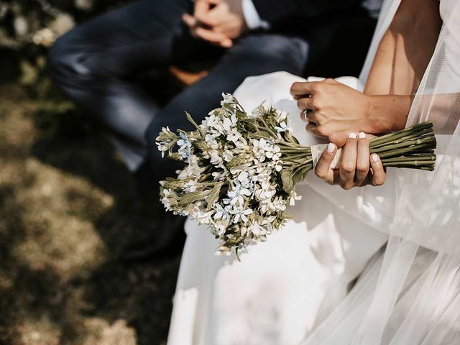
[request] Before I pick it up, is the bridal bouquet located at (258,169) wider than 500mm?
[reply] No
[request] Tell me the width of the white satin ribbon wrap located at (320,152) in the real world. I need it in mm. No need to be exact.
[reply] The white satin ribbon wrap located at (320,152) is approximately 41mm in width.
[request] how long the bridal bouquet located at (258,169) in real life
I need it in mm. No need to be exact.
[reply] The true length of the bridal bouquet located at (258,169), not its pixel size, is 346mm.
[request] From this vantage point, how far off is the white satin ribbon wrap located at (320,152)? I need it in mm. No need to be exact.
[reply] The distance between the lens and the white satin ribbon wrap located at (320,152) is 1000mm.
